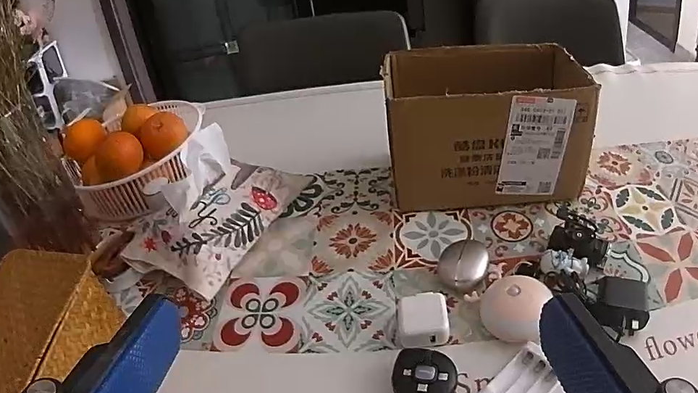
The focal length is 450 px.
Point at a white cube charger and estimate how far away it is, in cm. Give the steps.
Position in the image: (421, 318)
Opposite edges: (396, 320), (449, 320)
Span in pixels = 449 - 396 = 53 px
Real span ≈ 4.8 cm
Distance = focal length · real span / span in pixels = 450 · 4.8 / 53 = 40.8 cm
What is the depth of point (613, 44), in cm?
94.6
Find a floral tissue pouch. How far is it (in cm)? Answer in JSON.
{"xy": [212, 230], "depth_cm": 47.2}
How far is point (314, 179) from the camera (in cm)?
62.8
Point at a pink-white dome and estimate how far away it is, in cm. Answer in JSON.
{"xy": [517, 309], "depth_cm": 36.9}
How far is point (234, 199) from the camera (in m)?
0.51
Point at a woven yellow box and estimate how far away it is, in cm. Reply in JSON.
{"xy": [18, 333], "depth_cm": 32.2}
